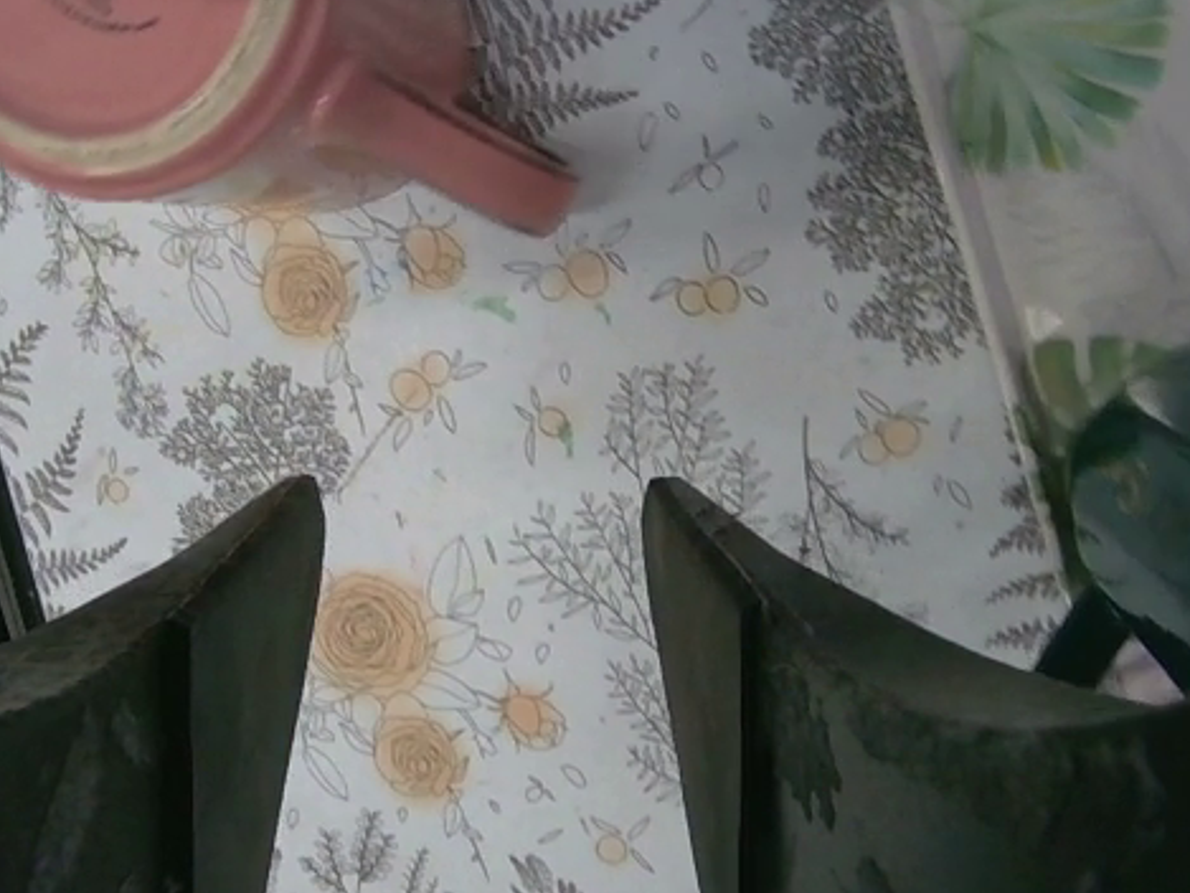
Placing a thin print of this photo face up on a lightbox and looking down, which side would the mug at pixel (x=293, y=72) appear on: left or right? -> Left.
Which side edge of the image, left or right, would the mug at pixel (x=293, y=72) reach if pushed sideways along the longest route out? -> Right.
